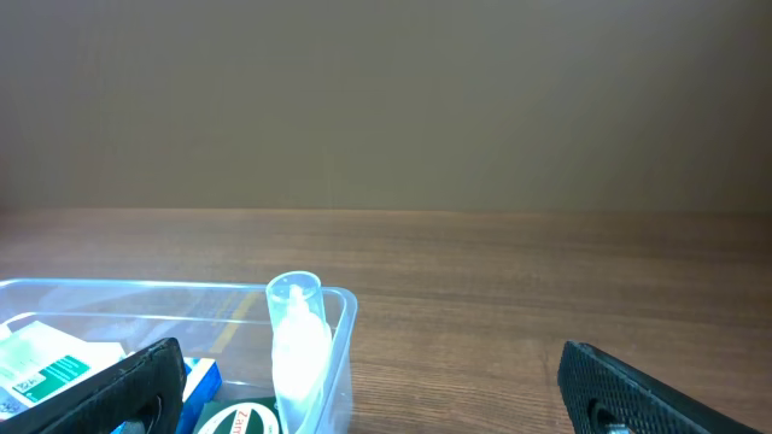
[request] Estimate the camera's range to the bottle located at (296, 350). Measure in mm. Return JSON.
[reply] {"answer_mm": 213}
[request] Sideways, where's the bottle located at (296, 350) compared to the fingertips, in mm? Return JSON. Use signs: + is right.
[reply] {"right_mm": -48}
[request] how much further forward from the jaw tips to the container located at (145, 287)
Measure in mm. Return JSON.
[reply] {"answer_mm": 181}
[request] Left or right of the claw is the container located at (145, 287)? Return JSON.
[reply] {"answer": "left"}
